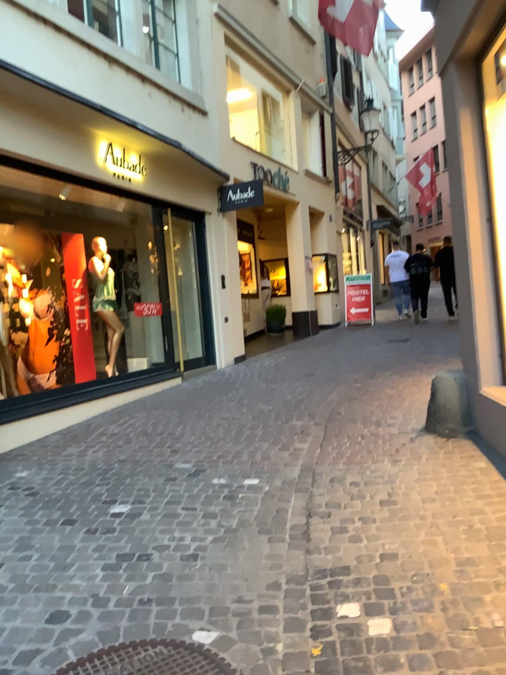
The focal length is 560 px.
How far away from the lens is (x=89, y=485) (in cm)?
372

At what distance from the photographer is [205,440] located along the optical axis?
467 centimetres

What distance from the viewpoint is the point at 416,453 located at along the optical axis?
388 centimetres

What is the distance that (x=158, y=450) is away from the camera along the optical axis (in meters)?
4.45

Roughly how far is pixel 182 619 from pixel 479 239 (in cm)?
295

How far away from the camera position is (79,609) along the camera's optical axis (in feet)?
7.49

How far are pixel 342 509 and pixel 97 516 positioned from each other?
138 centimetres

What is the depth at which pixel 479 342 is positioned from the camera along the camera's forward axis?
3.84 metres

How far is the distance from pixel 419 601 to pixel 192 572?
990mm

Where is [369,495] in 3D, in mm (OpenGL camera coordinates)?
(681, -962, -3268)

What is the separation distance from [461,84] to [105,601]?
12.2 ft

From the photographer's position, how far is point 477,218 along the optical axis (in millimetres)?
3777

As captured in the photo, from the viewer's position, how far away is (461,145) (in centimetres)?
383

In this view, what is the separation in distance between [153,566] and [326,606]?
2.77 feet

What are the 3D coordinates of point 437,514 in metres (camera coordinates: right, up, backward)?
(0.96, -0.96, -2.92)

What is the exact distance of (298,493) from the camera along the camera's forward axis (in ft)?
11.2

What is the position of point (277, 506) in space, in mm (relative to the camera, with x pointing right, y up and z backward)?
(143, -1014, -3238)
